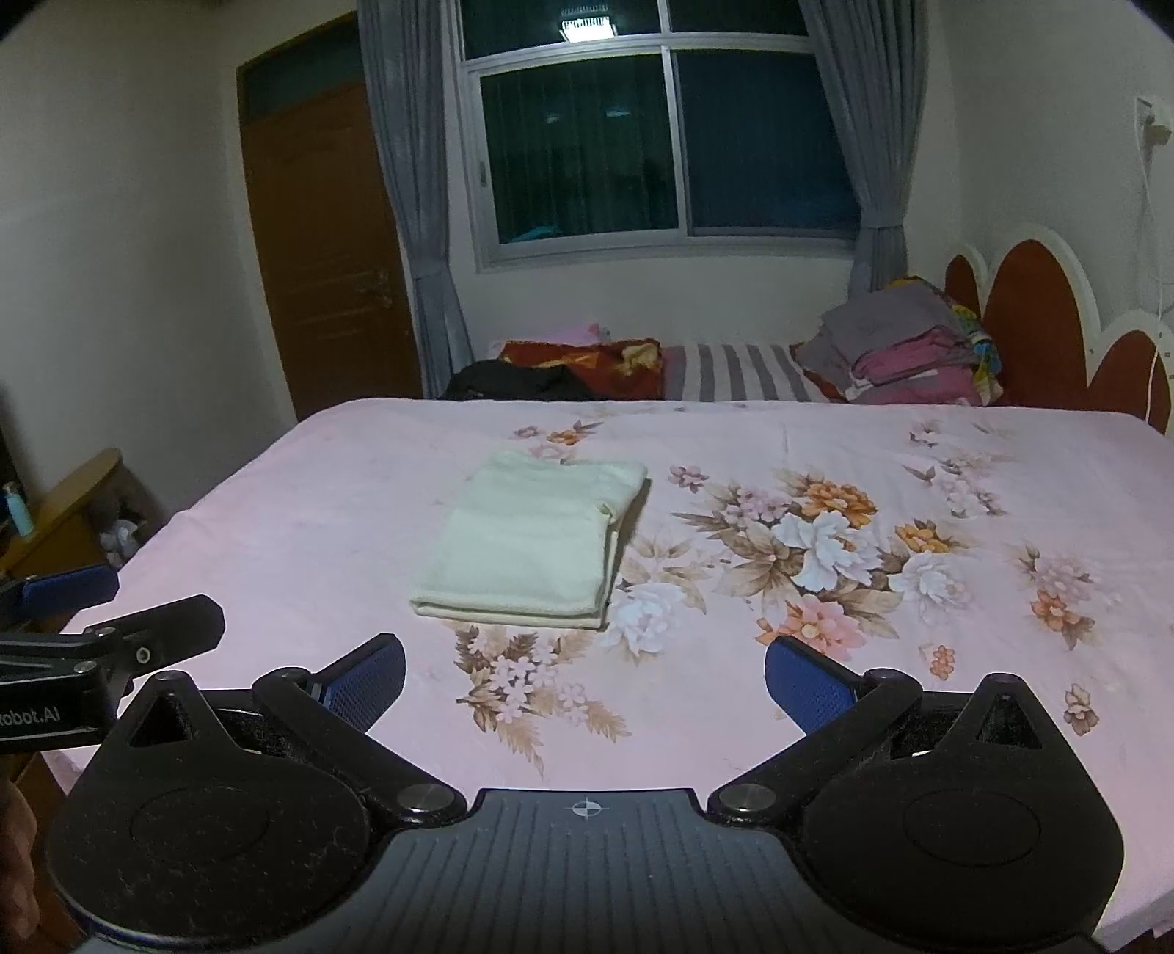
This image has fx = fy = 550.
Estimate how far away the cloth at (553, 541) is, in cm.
57.8
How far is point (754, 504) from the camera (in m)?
0.61
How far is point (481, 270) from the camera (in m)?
2.19
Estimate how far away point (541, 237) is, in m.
2.14
